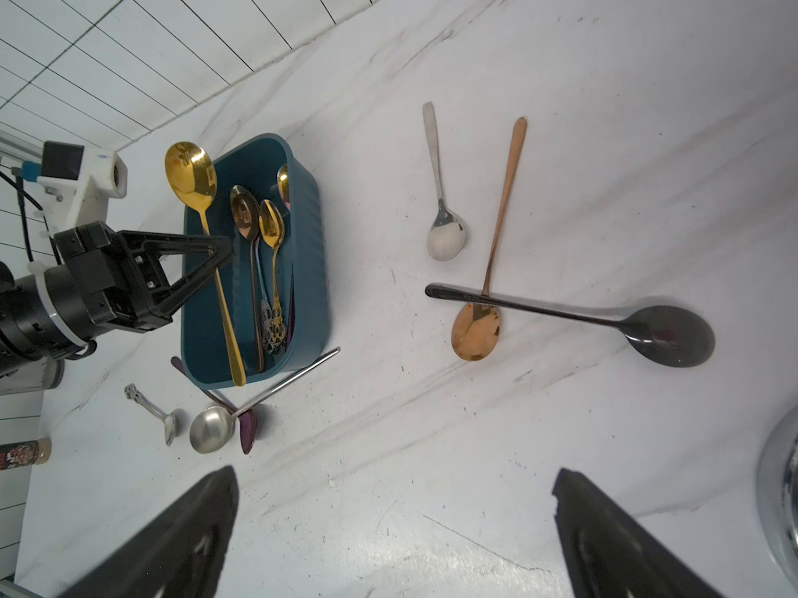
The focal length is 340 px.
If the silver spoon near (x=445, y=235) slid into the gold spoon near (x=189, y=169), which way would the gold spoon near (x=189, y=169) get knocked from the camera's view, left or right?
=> Left
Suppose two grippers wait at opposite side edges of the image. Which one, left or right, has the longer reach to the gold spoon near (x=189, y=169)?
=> Right
